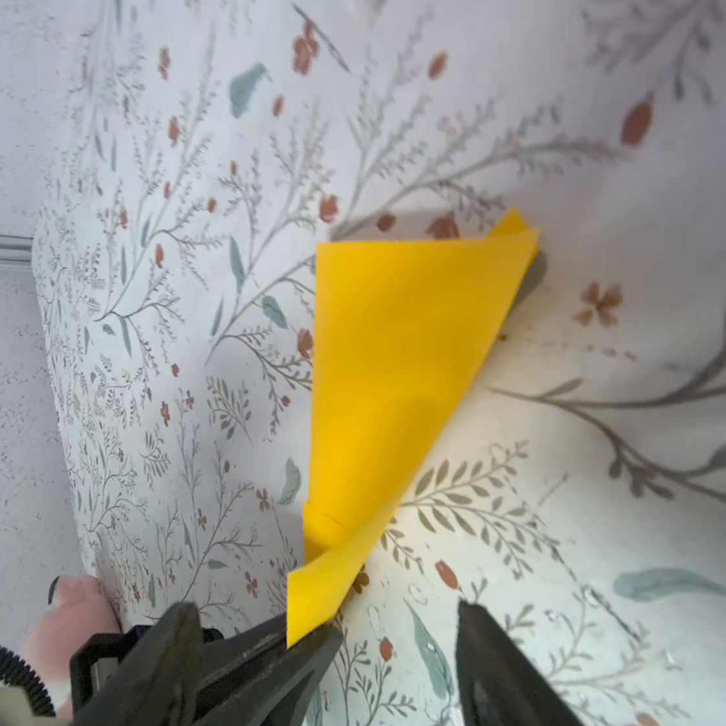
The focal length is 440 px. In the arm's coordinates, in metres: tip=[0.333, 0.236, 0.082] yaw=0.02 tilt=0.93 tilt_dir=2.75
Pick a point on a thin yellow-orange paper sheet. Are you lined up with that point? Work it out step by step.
Thin yellow-orange paper sheet: at (411, 302)
Going straight down, the gripper lands at: (488, 533)
Gap right in the picture: about -0.022 m
Gap up in the picture: about 0.066 m
Picture right, in the arm's axes = (cos(yaw), sin(yaw)) = (cos(0.02), sin(0.02)) = (1.000, 0.020)
Picture up, in the arm's axes = (-sin(yaw), cos(yaw)) = (-0.020, 1.000)
Move = gap right * picture right + gap up * picture up = -0.022 * (1.000, 0.020) + 0.066 * (-0.020, 1.000) = (-0.023, 0.066) m
Target = tip + move = (0.333, 0.236) + (-0.023, 0.066) = (0.310, 0.302) m
Distance to move = sqrt((-0.023)^2 + 0.066^2) = 0.070 m
Lined up (within 0.02 m)? 0.070 >= 0.02, so no
